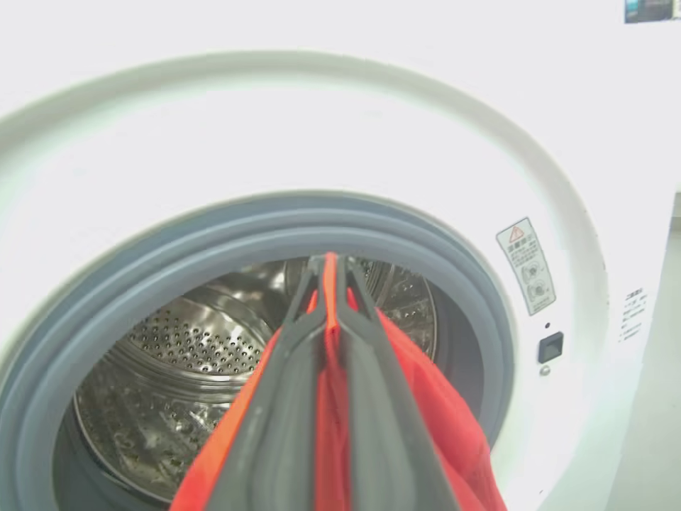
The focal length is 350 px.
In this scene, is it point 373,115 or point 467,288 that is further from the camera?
point 467,288

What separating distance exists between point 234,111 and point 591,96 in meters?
0.189

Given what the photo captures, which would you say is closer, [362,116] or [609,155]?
[362,116]

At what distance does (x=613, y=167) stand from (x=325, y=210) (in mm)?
180

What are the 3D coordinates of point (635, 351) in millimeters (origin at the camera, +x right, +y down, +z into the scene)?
(253, 83, 297)

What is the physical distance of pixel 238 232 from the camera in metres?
0.172

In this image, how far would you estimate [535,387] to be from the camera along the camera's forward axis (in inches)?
11.85

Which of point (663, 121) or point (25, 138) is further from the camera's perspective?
point (663, 121)

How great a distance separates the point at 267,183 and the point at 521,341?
0.745 feet

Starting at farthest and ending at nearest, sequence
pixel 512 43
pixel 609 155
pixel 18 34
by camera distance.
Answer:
1. pixel 609 155
2. pixel 512 43
3. pixel 18 34

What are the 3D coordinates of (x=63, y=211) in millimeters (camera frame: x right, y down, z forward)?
(-118, -19, 147)

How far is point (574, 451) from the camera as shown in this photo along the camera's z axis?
1.061 feet

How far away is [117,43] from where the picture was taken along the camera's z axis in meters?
0.118

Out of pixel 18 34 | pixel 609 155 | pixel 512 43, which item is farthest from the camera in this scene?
pixel 609 155

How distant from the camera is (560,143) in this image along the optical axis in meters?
0.191

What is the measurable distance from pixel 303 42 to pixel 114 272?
0.433 ft

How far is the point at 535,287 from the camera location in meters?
0.255

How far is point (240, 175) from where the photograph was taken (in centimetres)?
16.3

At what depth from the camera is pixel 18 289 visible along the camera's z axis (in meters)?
0.153

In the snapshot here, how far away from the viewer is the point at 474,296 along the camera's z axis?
0.234 meters

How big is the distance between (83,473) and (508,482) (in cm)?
36.1

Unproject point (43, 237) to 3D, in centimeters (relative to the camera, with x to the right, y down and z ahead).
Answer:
(-12.8, -0.8, 14.8)

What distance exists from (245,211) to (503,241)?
163 mm
